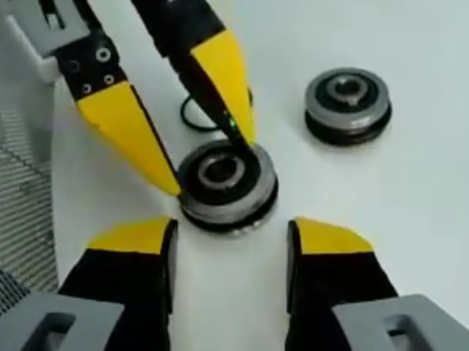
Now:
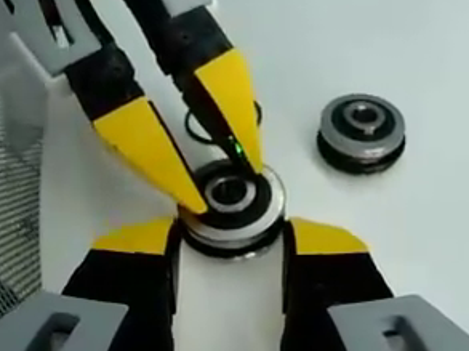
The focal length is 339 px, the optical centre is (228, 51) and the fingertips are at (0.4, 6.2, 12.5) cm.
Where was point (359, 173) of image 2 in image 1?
[346, 145]
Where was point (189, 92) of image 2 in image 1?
[185, 72]
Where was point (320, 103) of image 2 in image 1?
[306, 80]
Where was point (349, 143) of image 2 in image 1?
[334, 116]
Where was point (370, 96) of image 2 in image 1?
[354, 70]
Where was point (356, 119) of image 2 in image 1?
[339, 92]
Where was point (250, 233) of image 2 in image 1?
[242, 207]
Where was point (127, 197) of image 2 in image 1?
[130, 190]
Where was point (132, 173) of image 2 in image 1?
[117, 155]
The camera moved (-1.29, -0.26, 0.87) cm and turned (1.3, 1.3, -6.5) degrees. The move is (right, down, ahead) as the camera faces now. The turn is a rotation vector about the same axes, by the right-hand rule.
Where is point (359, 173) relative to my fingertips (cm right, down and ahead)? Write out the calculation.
Match in image 1: (346, 145)
Lens distortion: too large to triangulate
Depth ≈ 13.9 cm
Right of the camera ≈ 6.0 cm
Down from the camera ≈ 5.5 cm
Offset = (right, down, depth) − fingertips = (6.0, 5.5, 13.9) − (0.4, 6.2, 12.5) = (5.6, -0.7, 1.4) cm
If I closed now, would that point be between the fingertips? no
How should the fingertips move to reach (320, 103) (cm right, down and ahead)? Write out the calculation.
Match in image 1: (306, 80)
Lens distortion: small
Without the rotation = (306, 80) rotated by (-1.3, -1.3, 6.5) degrees = (294, 96)
Parallax in x = 294 − 320 = -26 px
Pixels from centre = 294 − 228 = 66 px
Depth = (focal length × move right − pixels from centre × move ahead) ÷ parallax = (339 × (-1.29) − 66 × 0.87) ÷ (-26) = (-437.31 − 57.42) ÷ (-26) = -494.73 ÷ (-26) = 19.0 cm
Right of the camera ≈ 5.4 cm
Down from the camera ≈ 3.0 cm
Offset = (right, down, depth) − fingertips = (5.4, 3.0, 19.0) − (0.4, 6.2, 12.5) = (5.0, -3.2, 6.5) cm
If I closed now, would that point be between the fingertips? no
